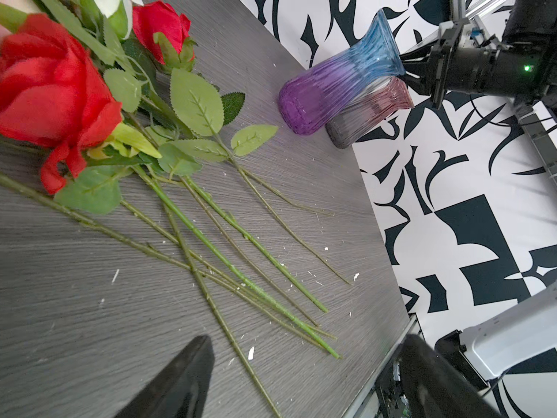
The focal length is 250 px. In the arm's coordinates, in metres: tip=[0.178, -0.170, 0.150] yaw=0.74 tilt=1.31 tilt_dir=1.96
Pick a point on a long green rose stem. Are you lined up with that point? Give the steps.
Long green rose stem: at (189, 257)
Going straight down, the gripper lands at: (129, 382)
Error right in the image ≈ 0.012 m
Error up in the image ≈ 0.088 m
Image right, in the arm's axes = (cos(yaw), sin(yaw)) = (cos(0.74), sin(0.74)) = (0.738, 0.674)
Image up, in the arm's axes = (-sin(yaw), cos(yaw)) = (-0.674, 0.738)
Move = error right · image right + error up · image up = 0.012 · (0.738, 0.674) + 0.088 · (-0.674, 0.738) = (-0.050, 0.073) m
Goal = tip + move = (0.178, -0.170) + (-0.050, 0.073) = (0.128, -0.097) m
Length of the move = √((-0.050)² + 0.073²) = 0.088 m
Lined up (within 0.02 m)? 0.088 ≥ 0.02, so no
